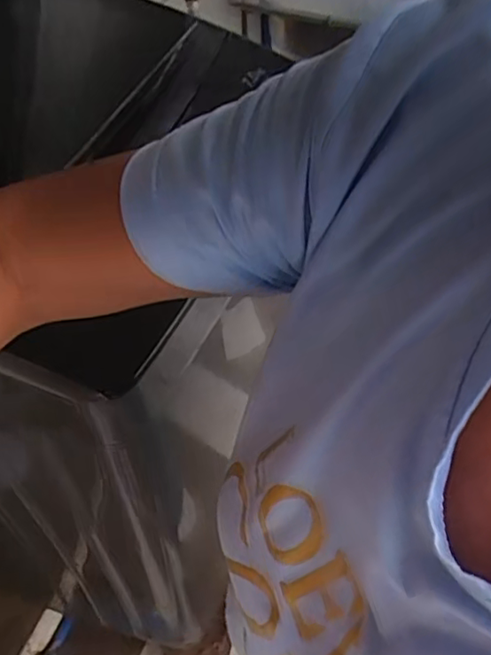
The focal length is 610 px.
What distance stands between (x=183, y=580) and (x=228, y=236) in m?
1.041

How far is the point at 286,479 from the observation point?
249 mm

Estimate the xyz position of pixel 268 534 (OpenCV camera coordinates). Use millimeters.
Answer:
(10, 90, 261)

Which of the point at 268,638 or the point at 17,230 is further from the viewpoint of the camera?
the point at 17,230

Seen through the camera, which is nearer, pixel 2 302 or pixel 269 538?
pixel 269 538

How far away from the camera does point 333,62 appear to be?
0.762 feet

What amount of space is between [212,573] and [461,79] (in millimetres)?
1123

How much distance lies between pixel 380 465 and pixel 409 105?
0.123 metres

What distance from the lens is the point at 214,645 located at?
1.106 metres

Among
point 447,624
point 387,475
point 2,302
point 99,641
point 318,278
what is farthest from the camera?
point 99,641

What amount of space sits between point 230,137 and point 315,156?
0.047 meters

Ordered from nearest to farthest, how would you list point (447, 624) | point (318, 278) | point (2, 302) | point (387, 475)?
1. point (447, 624)
2. point (387, 475)
3. point (318, 278)
4. point (2, 302)

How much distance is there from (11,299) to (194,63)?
1.558 ft

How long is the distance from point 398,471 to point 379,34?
154mm

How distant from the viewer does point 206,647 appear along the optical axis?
3.601ft

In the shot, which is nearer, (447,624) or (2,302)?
(447,624)

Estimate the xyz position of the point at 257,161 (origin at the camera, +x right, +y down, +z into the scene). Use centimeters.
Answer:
(0.5, -6.5, 24.4)

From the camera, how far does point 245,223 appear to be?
25.0 centimetres

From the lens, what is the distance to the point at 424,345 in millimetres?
196

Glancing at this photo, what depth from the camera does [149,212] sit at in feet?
0.879

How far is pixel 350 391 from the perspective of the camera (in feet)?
0.726

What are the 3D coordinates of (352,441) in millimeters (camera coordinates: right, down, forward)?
(39, 41, 217)

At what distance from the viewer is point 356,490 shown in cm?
21.4
